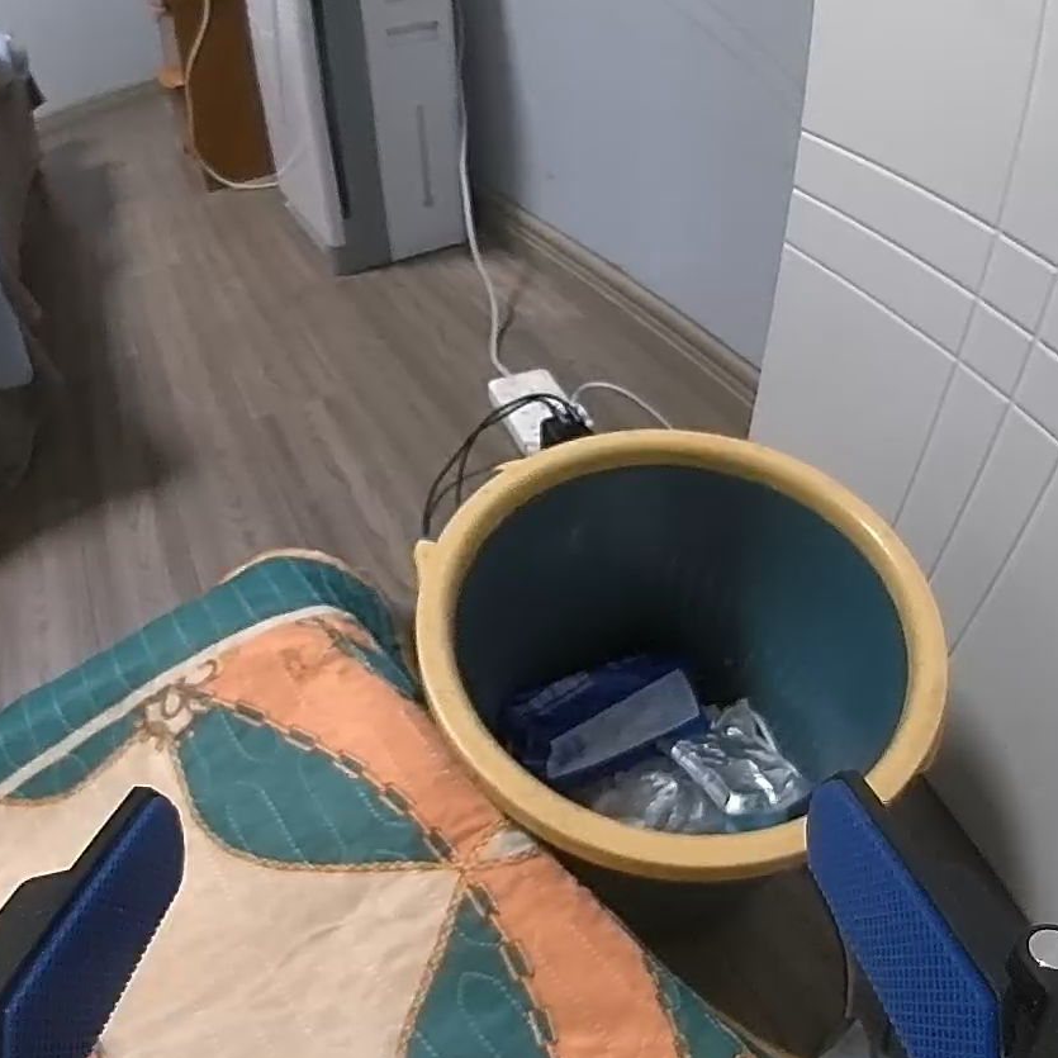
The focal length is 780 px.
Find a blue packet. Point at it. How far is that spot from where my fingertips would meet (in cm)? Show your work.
Where the fingertips would meet: at (499, 774), depth ≈ 13.1 cm
Blue packet: at (578, 727), depth ≈ 51.2 cm
Ahead = object depth - fingertip depth = 51.2 - 13.1 = 38.1 cm
Right of the fingertips ≈ 5.2 cm
Down from the fingertips ≈ 7.0 cm
Distance = sqrt(ahead^2 + right^2 + down^2) = sqrt(38.1^2 + 5.2^2 + 7.0^2) = 39.1 cm
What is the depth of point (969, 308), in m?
0.38
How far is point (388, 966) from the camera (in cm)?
27.6
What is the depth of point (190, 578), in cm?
74.6
